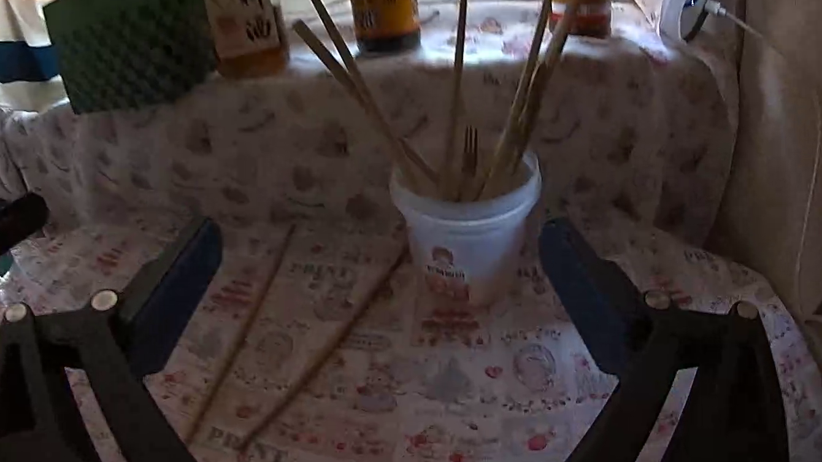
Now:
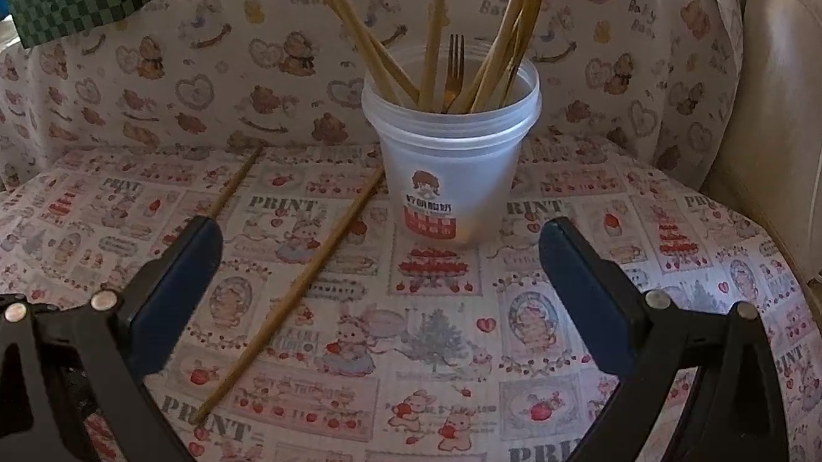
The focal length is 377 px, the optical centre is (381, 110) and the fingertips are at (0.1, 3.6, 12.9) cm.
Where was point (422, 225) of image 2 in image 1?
[440, 289]
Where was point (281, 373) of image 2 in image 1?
[316, 410]
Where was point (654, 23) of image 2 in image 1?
[652, 97]
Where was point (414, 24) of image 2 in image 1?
[434, 114]
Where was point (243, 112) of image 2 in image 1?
[284, 188]
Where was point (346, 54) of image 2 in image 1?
[377, 141]
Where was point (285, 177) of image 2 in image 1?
[322, 246]
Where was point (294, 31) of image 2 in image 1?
[330, 120]
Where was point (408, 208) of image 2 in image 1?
[429, 275]
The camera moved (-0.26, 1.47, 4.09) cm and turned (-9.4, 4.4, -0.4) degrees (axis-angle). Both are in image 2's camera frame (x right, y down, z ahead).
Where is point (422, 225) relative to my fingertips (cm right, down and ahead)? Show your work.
Match in image 1: (440, 289)
Lens distortion: too large to triangulate
Depth by eye ~ 21.1 cm
Right of the camera ~ 2.4 cm
Down from the camera ~ 6.7 cm
Offset = (right, down, depth) - fingertips = (2.4, 6.7, 21.1) - (0.1, 3.6, 12.9) = (2.3, 3.1, 8.2) cm
Would the fingertips close on that exact spot? no
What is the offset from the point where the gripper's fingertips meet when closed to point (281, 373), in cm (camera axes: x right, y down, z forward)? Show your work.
Match in image 1: (316, 410)
Lens distortion: too large to triangulate
Depth by eye ~ 15.4 cm
Right of the camera ~ -5.2 cm
Down from the camera ~ 13.5 cm
Offset = (right, down, depth) - fingertips = (-5.2, 13.5, 15.4) - (0.1, 3.6, 12.9) = (-5.3, 9.9, 2.5) cm
Would the fingertips close on that exact spot? no
